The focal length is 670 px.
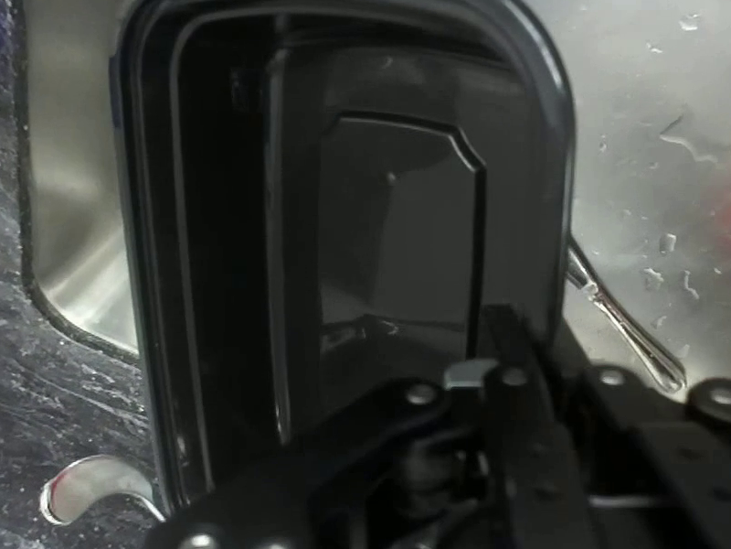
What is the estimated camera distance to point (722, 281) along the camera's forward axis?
45.0 cm

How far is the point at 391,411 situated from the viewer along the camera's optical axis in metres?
0.115

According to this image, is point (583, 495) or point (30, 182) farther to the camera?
point (30, 182)

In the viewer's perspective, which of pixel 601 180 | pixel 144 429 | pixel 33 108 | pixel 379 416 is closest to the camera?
pixel 379 416

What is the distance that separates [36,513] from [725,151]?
0.531 meters

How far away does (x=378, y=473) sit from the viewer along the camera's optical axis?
0.348ft

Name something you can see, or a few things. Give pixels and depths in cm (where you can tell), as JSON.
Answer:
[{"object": "metal utensil", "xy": [636, 335], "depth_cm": 48.4}, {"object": "lunchbox", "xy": [397, 210]}, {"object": "sink", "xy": [700, 19], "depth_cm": 36.5}]

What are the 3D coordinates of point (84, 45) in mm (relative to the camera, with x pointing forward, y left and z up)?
(399, 162, 133)

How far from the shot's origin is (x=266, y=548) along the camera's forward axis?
0.087 metres

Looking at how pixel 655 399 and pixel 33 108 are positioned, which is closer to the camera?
pixel 655 399

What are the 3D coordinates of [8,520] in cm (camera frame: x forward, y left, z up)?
(49.8, 25.4, -17.5)

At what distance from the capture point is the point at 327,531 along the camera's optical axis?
97 millimetres

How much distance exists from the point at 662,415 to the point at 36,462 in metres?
0.531

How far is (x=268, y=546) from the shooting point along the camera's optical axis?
0.287 feet

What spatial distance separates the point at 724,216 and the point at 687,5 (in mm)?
139

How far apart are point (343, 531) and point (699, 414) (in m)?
0.065

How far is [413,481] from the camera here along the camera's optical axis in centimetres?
12.2

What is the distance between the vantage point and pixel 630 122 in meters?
0.410
